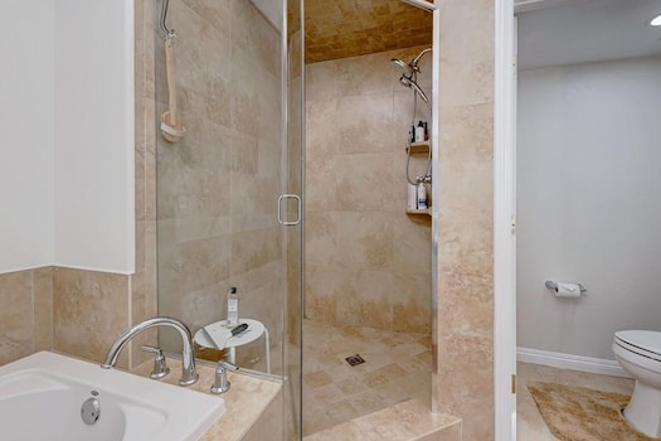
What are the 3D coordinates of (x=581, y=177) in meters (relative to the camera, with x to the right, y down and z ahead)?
(1.79, -0.31, 2.19)

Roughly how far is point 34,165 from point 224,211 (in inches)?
28.2

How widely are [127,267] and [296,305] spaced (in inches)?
26.6

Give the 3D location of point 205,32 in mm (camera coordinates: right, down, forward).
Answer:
(-563, -861, 1453)

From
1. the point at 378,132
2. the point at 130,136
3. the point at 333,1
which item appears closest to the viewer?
the point at 130,136

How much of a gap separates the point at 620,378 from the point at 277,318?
235 cm

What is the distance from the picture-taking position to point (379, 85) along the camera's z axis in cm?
245

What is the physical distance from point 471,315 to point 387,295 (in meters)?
1.17

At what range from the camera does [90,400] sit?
3.53 feet

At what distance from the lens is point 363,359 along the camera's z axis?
2.09 metres

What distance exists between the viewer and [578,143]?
218cm

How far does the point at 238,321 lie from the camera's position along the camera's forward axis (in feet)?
4.79

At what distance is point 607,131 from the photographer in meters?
2.11

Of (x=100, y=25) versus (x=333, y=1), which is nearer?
(x=100, y=25)

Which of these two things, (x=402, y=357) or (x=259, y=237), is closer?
(x=259, y=237)

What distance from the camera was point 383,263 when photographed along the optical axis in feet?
8.31

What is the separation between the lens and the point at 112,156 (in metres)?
1.28

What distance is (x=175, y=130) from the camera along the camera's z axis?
139 centimetres

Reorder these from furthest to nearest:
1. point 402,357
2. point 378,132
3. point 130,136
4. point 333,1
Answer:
point 378,132 → point 402,357 → point 333,1 → point 130,136

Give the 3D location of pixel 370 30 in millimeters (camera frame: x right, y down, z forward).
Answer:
(281, -1291, 2115)

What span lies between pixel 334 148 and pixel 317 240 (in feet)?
2.55

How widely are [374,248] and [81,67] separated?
2026mm

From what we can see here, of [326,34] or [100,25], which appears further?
[326,34]
